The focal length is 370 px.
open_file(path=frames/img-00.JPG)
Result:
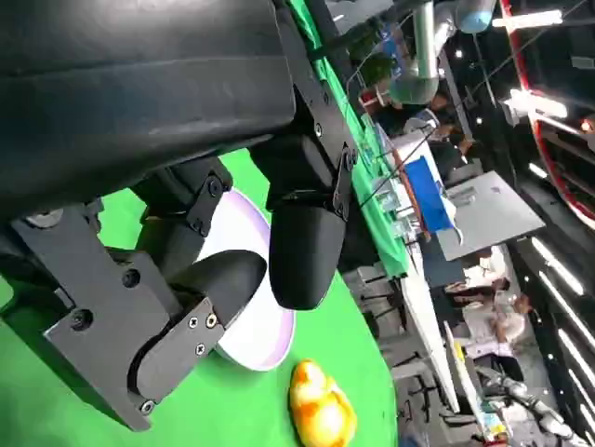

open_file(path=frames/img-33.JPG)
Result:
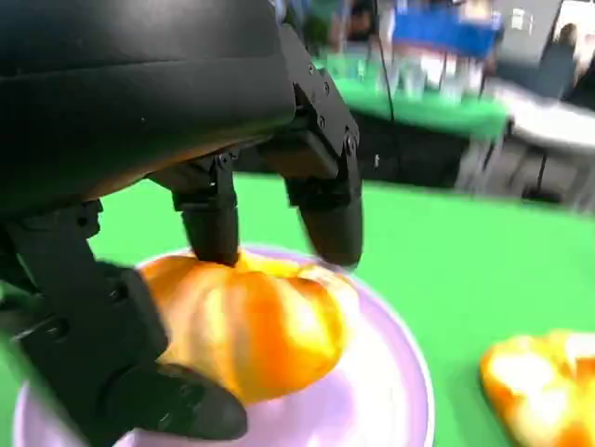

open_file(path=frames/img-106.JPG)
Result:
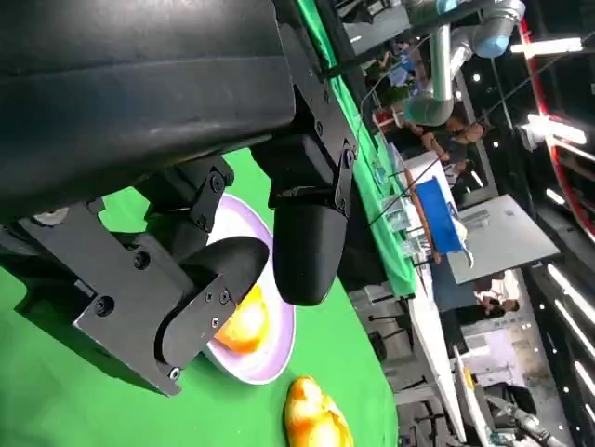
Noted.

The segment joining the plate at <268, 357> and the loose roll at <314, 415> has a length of 7.9 cm.
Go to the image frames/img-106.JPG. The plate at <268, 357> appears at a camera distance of 39.1 cm.
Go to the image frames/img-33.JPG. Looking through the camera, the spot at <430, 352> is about 24.5 cm away.
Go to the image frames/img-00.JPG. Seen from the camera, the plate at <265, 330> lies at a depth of 40.0 cm.
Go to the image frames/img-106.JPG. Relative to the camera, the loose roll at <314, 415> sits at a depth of 39.0 cm.
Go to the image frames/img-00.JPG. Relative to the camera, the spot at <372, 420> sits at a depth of 61.0 cm.
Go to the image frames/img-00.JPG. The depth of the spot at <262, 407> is 35.4 cm.
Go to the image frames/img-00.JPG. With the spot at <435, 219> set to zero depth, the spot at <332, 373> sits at -65.3 cm.
